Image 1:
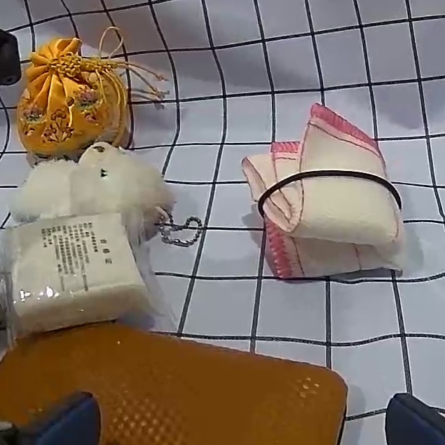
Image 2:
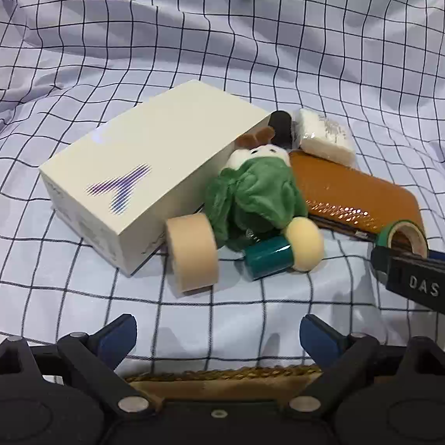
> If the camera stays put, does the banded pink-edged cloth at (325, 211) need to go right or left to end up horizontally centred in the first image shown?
Left.
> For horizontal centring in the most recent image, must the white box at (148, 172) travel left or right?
Right.
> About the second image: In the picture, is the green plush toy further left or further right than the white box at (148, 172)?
Right.
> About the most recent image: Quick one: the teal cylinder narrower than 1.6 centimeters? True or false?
False.
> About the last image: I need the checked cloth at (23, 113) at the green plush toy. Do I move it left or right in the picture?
Right.
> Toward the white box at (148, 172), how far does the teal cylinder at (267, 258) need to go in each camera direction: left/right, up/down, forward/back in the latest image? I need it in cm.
Left by 7.7 centimeters, up by 5.5 centimeters and back by 1.2 centimeters.
